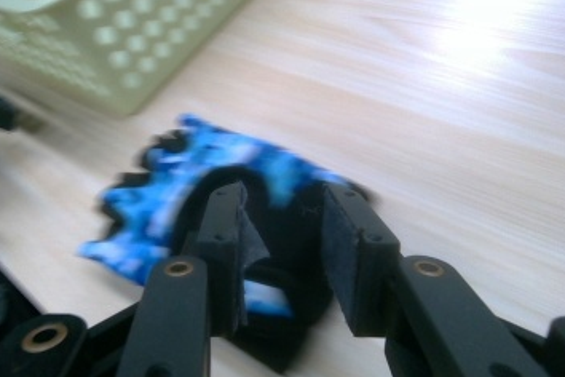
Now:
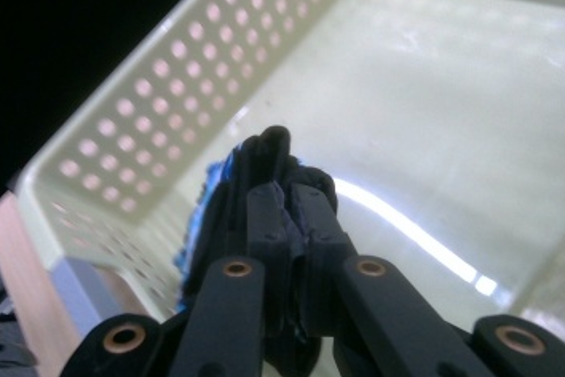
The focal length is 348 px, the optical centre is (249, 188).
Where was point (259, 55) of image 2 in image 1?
out of view
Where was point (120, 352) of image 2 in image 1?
on the gripper
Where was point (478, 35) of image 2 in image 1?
out of view
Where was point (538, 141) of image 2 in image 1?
out of view
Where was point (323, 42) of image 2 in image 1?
out of view
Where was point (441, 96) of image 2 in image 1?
out of view
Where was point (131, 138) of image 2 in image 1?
out of view
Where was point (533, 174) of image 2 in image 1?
out of view
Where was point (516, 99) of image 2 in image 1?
out of view
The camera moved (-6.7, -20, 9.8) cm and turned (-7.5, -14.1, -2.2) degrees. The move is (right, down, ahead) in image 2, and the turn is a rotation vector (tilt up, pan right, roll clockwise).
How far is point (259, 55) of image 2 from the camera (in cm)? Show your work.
In image 1: out of view, so can't triangulate
Estimated depth ~ 23.6 cm
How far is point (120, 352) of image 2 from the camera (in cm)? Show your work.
In image 1: it moves with the camera, so can't triangulate
Estimated depth ~ 5.2 cm
